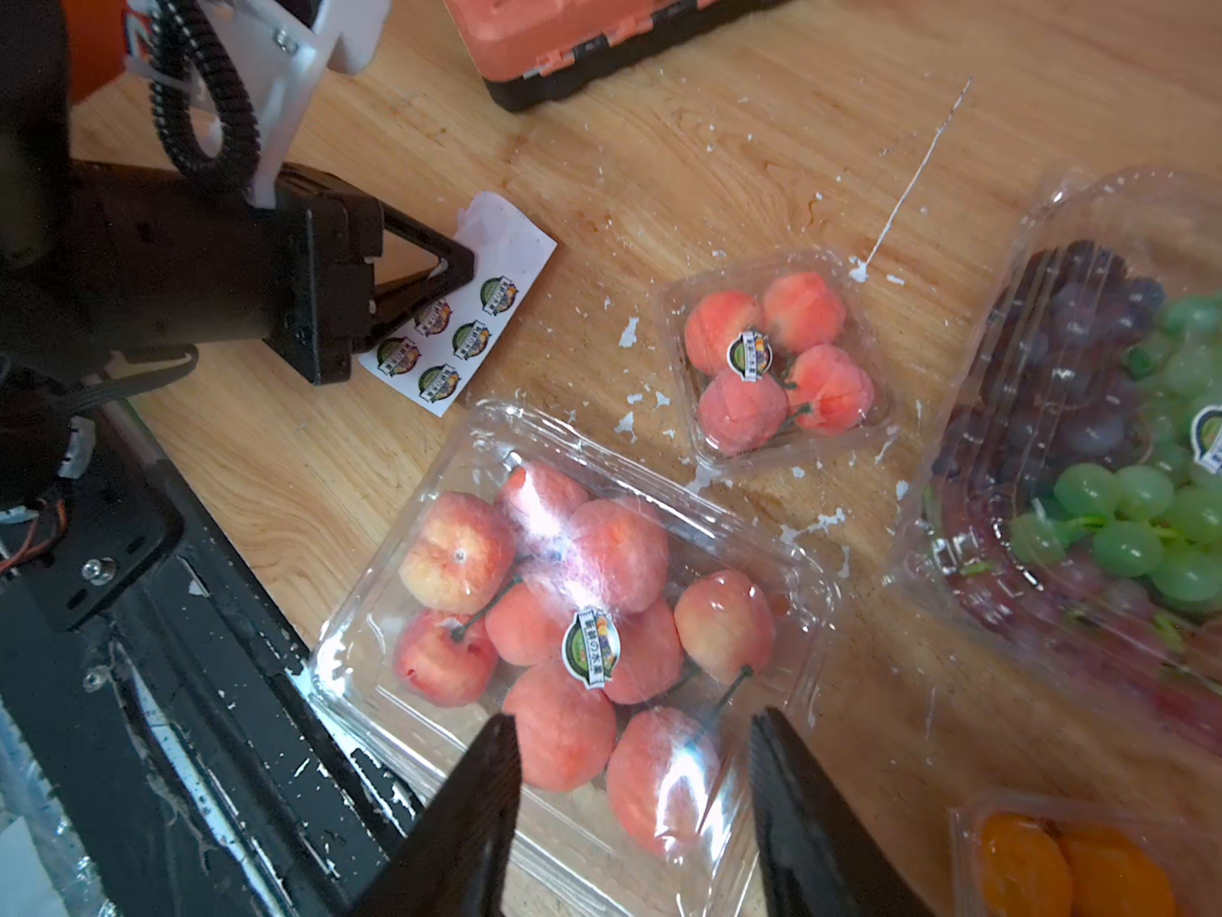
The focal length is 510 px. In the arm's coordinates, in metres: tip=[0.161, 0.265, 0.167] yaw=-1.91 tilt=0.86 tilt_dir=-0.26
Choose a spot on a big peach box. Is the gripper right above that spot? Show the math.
Big peach box: at (555, 604)
Where the gripper would land: (667, 705)
Error right in the image ≈ -0.041 m
Error up in the image ≈ 0.033 m
Image right, in the arm's axes = (cos(yaw), sin(yaw)) = (cos(-1.91), sin(-1.91)) = (-0.333, -0.943)
Image up, in the arm's axes = (-sin(yaw), cos(yaw)) = (0.943, -0.333)
Move = error right × image right + error up × image up = -0.041 × (-0.333, -0.943) + 0.033 × (0.943, -0.333) = (0.045, 0.028) m
Target = tip + move = (0.161, 0.265) + (0.045, 0.028) = (0.206, 0.293) m
Length of the move = √(0.045² + 0.028²) = 0.053 m
Lined up (within 0.02 m)? 0.053 ≥ 0.02, so no
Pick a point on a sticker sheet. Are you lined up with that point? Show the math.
Sticker sheet: at (510, 238)
Where the gripper would land: (667, 705)
Error right in the image ≈ -0.098 m
Error up in the image ≈ 0.252 m
Image right, in the arm's axes = (cos(yaw), sin(yaw)) = (cos(-1.91), sin(-1.91)) = (-0.333, -0.943)
Image up, in the arm's axes = (-sin(yaw), cos(yaw)) = (0.943, -0.333)
Move = error right × image right + error up × image up = -0.098 × (-0.333, -0.943) + 0.252 × (0.943, -0.333) = (0.270, 0.008) m
Target = tip + move = (0.161, 0.265) + (0.270, 0.008) = (0.431, 0.273) m
Length of the move = √(0.270² + 0.008²) = 0.270 m
Lined up (within 0.02 m)? 0.270 ≥ 0.02, so no
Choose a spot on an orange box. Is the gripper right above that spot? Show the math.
Orange box: at (1071, 865)
Where the gripper would land: (667, 705)
Error right in the image ≈ 0.145 m
Error up in the image ≈ -0.048 m
Image right, in the arm's axes = (cos(yaw), sin(yaw)) = (cos(-1.91), sin(-1.91)) = (-0.333, -0.943)
Image up, in the arm's axes = (-sin(yaw), cos(yaw)) = (0.943, -0.333)
Move = error right × image right + error up × image up = 0.145 × (-0.333, -0.943) + (-0.048) × (0.943, -0.333) = (-0.094, -0.121) m
Target = tip + move = (0.161, 0.265) + (-0.094, -0.121) = (0.067, 0.144) m
Length of the move = √((-0.094)² + (-0.121)²) = 0.153 m
Lined up (within 0.02 m)? 0.153 ≥ 0.02, so no
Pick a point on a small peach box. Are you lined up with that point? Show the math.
Small peach box: at (777, 357)
Where the gripper would land: (667, 705)
Error right in the image ≈ 0.056 m
Error up in the image ≈ 0.144 m
Image right, in the arm's axes = (cos(yaw), sin(yaw)) = (cos(-1.91), sin(-1.91)) = (-0.333, -0.943)
Image up, in the arm's axes = (-sin(yaw), cos(yaw)) = (0.943, -0.333)
Move = error right × image right + error up × image up = 0.056 × (-0.333, -0.943) + 0.144 × (0.943, -0.333) = (0.117, -0.101) m
Target = tip + move = (0.161, 0.265) + (0.117, -0.101) = (0.278, 0.164) m
Length of the move = √(0.117² + (-0.101)²) = 0.155 m
Lined up (within 0.02 m)? 0.155 ≥ 0.02, so no
